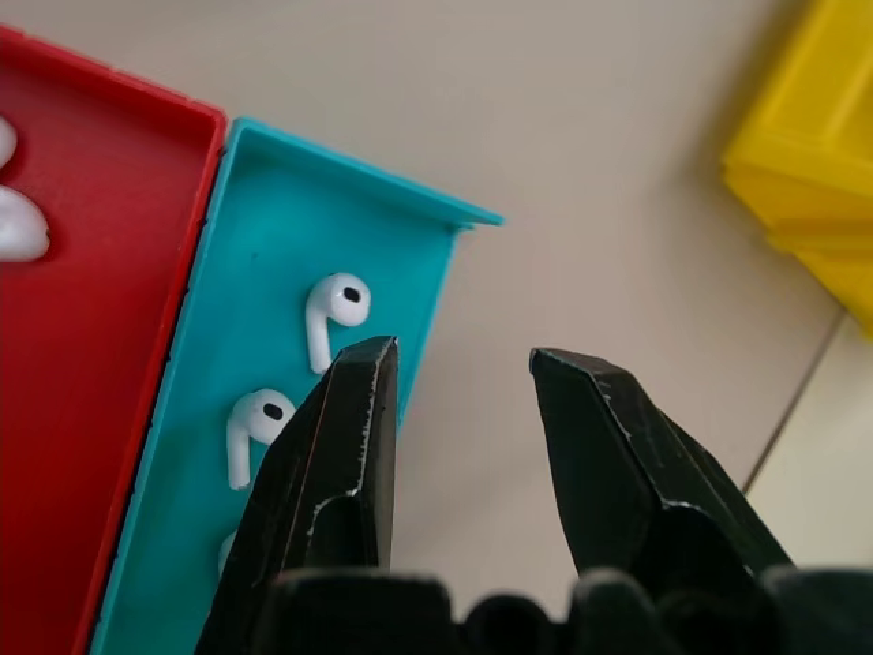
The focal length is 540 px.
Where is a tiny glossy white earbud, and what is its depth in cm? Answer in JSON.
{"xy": [22, 224], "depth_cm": 12.1}
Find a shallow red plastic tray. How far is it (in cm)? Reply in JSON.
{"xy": [116, 156], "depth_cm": 13.1}
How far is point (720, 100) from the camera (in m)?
0.204
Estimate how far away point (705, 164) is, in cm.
20.6
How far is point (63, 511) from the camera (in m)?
0.141
